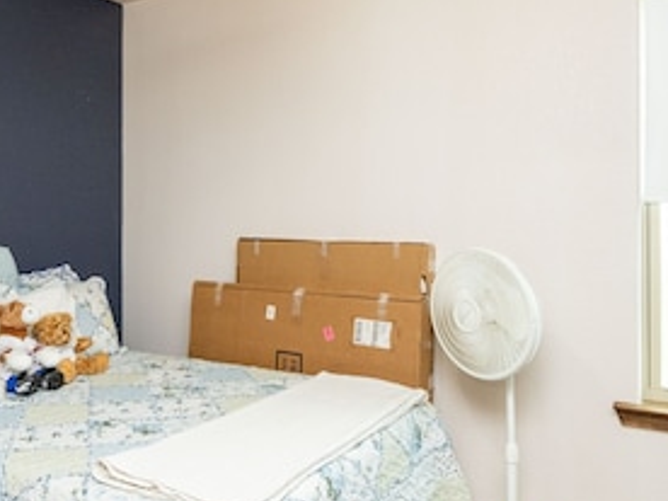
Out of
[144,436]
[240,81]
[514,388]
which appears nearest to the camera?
[144,436]

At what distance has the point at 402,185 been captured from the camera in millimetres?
2957

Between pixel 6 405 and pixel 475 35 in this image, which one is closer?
pixel 6 405

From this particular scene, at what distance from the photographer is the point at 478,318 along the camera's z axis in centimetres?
240

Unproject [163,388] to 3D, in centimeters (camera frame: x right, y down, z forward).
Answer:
(-66, 52, 247)

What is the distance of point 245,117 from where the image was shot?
3.32 meters

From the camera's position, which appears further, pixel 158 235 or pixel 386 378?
pixel 158 235

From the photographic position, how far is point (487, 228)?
2.79m

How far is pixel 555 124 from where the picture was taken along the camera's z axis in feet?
8.75

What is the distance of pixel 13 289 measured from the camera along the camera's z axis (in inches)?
105

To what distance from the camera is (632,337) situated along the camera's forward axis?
2.57 metres

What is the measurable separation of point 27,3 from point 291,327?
2.05 metres

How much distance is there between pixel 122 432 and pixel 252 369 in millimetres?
910

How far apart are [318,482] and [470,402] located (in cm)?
124

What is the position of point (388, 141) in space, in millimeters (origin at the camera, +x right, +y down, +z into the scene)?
(220, -480, 2979)

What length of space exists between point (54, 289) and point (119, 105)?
144 cm

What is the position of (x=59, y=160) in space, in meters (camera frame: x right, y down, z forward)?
(-1.45, -0.47, 3.32)

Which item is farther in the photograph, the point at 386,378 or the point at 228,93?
the point at 228,93

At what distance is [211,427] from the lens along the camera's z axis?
2002 millimetres

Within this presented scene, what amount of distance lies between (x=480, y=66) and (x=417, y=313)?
3.37 feet

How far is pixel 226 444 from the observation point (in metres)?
1.87

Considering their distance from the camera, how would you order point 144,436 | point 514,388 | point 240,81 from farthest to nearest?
point 240,81 → point 514,388 → point 144,436

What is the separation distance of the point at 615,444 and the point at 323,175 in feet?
5.24
